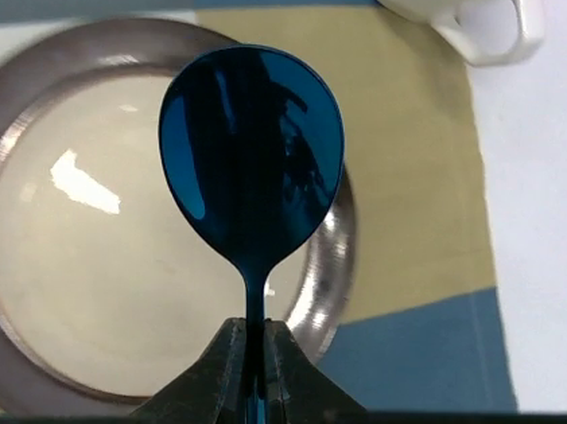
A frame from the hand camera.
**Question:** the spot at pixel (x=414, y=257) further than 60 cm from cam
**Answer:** No

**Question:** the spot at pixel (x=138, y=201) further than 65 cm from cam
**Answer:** No

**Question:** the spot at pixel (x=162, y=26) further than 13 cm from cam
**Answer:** Yes

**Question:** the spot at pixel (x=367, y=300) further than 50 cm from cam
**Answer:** No

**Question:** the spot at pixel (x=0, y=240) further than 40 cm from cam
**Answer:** No

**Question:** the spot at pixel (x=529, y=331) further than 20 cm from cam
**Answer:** Yes

